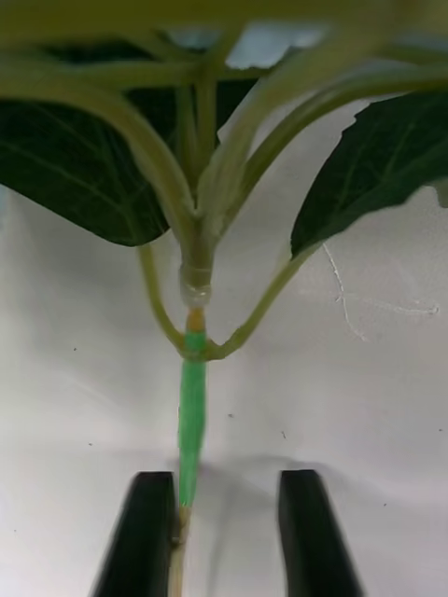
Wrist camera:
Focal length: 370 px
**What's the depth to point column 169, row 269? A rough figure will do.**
I'd estimate 0.08 m.

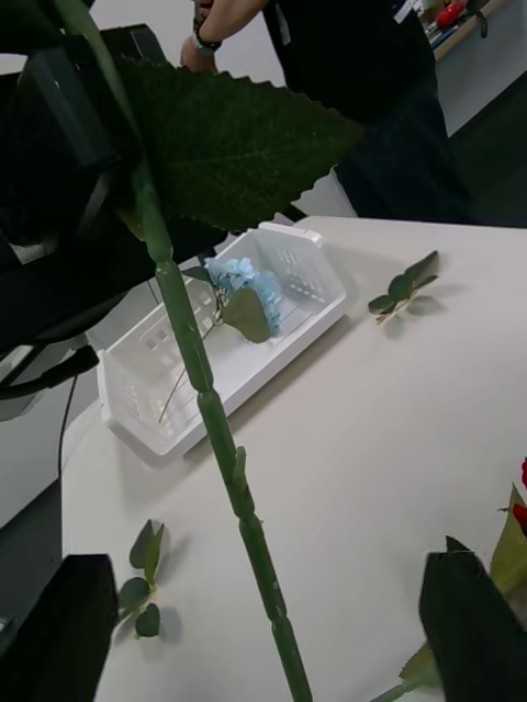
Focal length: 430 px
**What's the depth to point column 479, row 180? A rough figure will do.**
I'd estimate 2.11 m.

